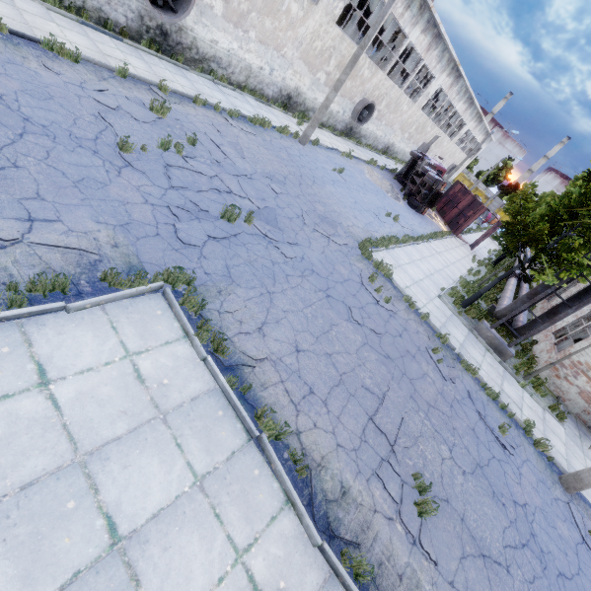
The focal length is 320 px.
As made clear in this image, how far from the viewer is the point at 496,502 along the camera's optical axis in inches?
288

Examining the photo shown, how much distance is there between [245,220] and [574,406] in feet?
55.6

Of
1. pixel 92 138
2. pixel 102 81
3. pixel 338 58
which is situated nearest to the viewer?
pixel 92 138

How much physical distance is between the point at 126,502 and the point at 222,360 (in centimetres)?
230

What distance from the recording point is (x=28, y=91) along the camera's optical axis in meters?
7.24

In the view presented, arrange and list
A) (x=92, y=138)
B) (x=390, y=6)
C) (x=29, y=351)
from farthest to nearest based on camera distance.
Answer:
(x=390, y=6) > (x=92, y=138) > (x=29, y=351)

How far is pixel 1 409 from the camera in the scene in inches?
138

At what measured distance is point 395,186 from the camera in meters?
26.3

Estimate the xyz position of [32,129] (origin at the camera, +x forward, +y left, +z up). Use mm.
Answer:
(6522, 5435, 3422)

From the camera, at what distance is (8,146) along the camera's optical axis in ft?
19.3

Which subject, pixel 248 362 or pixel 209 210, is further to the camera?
pixel 209 210

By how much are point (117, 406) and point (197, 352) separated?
1421 millimetres

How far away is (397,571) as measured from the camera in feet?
16.0

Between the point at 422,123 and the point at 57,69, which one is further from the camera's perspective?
the point at 422,123

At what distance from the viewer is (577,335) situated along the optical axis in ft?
52.1

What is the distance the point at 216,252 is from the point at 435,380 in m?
7.22

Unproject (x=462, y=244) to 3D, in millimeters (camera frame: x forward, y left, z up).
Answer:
(26637, -14158, 4358)

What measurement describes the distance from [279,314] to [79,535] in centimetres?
482

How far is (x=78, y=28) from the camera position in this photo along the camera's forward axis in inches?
432

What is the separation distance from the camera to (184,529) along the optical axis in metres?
3.74

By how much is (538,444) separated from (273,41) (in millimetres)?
21722

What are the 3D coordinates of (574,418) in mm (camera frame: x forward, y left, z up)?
(14235, -12627, -5573)

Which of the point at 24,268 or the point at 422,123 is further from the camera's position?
the point at 422,123
